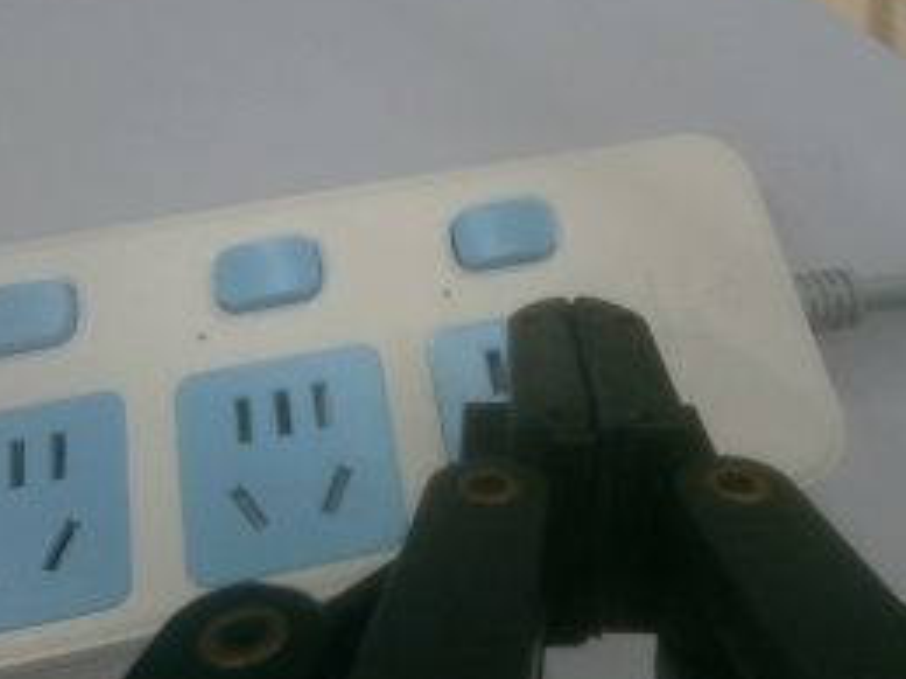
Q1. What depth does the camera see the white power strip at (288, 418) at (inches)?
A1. approx. 4.9 in

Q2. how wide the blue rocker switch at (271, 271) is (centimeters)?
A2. approx. 1.2 cm

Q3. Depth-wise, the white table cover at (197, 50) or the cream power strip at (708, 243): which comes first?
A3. the cream power strip

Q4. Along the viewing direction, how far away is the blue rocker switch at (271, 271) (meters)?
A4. approx. 0.132 m

